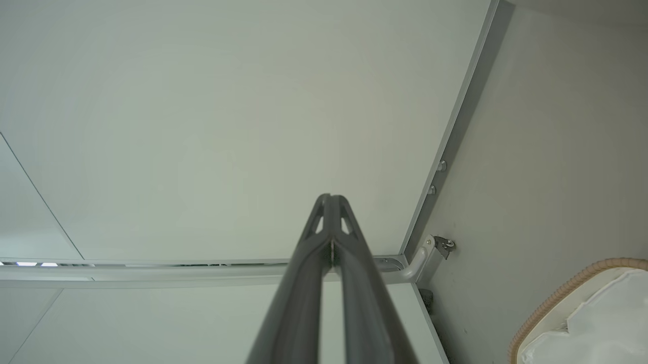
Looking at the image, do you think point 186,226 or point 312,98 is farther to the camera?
point 186,226

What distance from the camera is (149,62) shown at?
0.53m

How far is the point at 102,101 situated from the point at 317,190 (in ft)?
1.91

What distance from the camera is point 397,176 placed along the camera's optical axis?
0.77 metres

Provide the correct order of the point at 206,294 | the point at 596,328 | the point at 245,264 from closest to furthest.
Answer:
the point at 596,328 → the point at 206,294 → the point at 245,264

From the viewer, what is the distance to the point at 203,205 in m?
0.76

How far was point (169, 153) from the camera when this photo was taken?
0.65 m

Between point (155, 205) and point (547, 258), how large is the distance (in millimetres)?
992

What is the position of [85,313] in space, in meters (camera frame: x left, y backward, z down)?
(0.682, -0.673, 0.380)

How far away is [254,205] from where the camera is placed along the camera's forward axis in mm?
779

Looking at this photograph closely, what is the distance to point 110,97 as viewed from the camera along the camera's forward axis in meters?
0.56

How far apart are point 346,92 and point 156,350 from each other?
0.83m

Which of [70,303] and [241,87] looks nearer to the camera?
[241,87]

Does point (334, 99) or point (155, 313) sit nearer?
point (334, 99)

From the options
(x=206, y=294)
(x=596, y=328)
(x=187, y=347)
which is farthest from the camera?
(x=206, y=294)

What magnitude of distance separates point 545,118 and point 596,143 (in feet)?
0.36

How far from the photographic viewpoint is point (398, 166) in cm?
75.0

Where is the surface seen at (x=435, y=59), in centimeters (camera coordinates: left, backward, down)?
(-26.5, -58.5, -28.8)

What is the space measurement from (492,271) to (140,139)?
95.5cm

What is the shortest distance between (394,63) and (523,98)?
11.53 inches

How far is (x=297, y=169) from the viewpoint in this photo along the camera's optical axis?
72.5 centimetres

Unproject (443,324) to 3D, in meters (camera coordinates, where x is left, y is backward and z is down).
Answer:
(-0.398, -0.813, 0.478)

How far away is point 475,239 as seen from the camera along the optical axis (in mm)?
681
